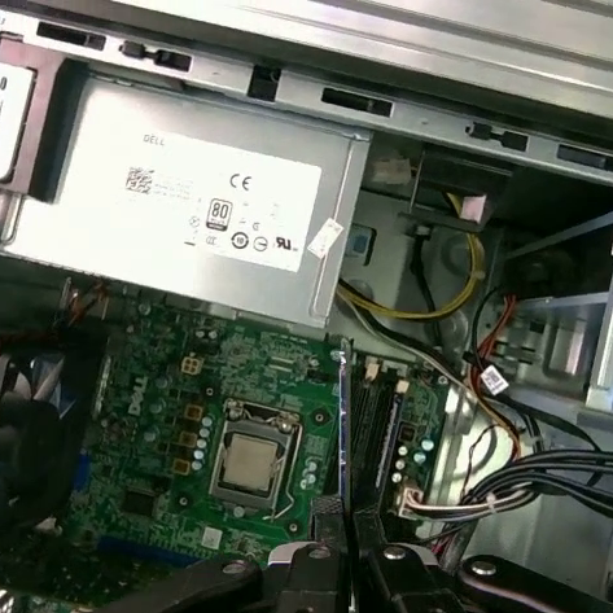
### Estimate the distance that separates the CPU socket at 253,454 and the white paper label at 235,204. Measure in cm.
It's about 18.8 centimetres.

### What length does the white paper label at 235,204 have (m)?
Roughly 0.083 metres at its longest.

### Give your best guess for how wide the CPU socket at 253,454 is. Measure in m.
Roughly 0.045 metres.

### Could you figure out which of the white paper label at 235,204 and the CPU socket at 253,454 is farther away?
I'd go with the CPU socket.

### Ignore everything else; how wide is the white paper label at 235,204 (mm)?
Around 42 millimetres across.

